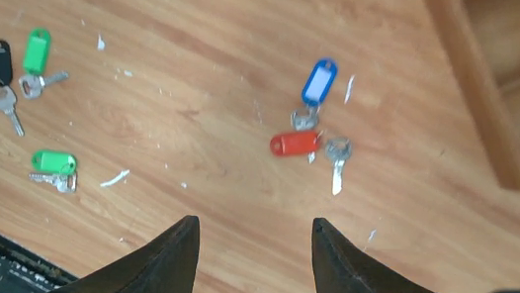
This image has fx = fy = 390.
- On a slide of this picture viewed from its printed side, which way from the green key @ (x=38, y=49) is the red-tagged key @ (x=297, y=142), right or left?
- Right
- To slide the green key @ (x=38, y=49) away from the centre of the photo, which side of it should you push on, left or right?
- Right
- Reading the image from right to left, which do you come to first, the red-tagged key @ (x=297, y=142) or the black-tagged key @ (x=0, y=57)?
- The red-tagged key
